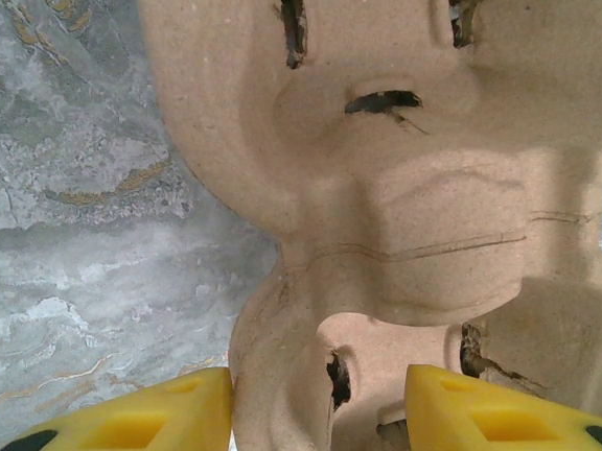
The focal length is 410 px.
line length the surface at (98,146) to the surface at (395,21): 9.6 cm.
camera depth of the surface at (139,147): 13.2 cm.
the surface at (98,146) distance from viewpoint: 12.9 cm.
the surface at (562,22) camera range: 9.4 cm.
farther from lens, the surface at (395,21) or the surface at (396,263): The surface at (395,21).
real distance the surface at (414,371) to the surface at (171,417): 4.8 cm.
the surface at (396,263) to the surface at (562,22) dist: 7.0 cm.
